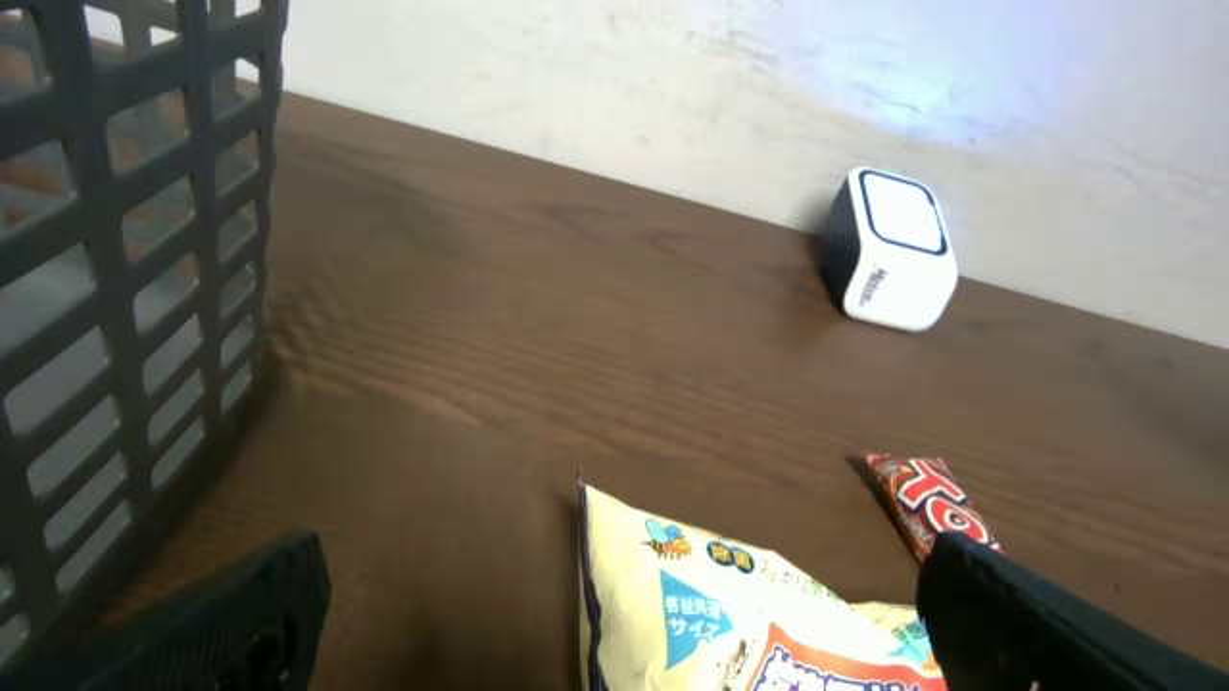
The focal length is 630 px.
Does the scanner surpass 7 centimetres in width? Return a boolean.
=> True
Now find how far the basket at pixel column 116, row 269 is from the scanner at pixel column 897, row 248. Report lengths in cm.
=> 47.1 centimetres
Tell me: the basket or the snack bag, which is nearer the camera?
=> The basket
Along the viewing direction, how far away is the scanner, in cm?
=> 47.4 centimetres
